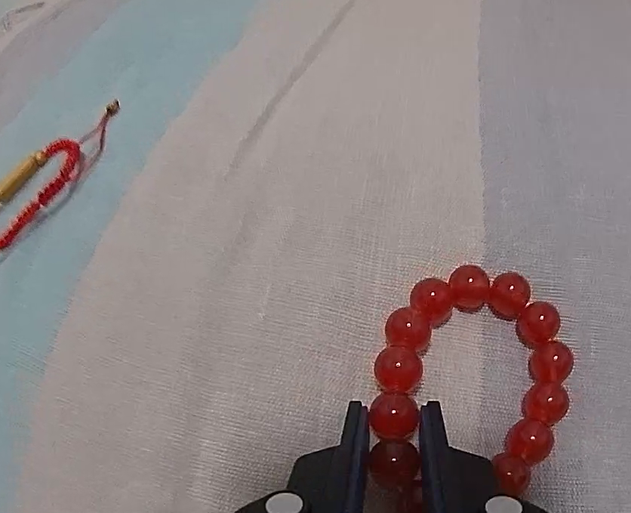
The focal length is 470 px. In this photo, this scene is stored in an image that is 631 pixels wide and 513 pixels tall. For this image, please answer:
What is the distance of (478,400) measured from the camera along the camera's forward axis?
12.9 centimetres

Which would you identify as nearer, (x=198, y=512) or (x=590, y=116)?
(x=198, y=512)

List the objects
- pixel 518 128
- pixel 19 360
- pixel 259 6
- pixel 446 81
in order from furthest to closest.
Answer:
pixel 259 6
pixel 446 81
pixel 518 128
pixel 19 360

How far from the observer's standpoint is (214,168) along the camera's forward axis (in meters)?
0.197

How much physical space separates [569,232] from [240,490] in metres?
0.148

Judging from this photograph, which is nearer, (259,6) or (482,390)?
(482,390)

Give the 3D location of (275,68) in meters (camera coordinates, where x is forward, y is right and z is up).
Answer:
(0.241, -0.025, 0.103)

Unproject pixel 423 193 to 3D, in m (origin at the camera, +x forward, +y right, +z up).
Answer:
(0.176, 0.041, 0.025)

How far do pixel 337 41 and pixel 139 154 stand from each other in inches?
5.13

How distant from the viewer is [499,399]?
128 mm

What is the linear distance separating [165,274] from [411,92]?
0.466ft

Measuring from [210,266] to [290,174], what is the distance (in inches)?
2.01

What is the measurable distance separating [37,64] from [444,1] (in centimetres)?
31.8

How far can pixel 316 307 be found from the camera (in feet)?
0.501

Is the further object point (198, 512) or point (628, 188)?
point (628, 188)

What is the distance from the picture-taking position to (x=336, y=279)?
0.158 m

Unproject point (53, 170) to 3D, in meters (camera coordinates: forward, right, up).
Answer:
(0.212, -0.138, 0.047)

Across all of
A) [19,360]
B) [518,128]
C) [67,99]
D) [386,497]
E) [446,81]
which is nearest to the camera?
[386,497]

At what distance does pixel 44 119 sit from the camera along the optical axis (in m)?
0.250

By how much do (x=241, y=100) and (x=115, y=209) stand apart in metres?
0.083

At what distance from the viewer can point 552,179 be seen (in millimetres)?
175

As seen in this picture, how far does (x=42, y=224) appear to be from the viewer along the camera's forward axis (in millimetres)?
192

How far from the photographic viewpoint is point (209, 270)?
0.166 metres
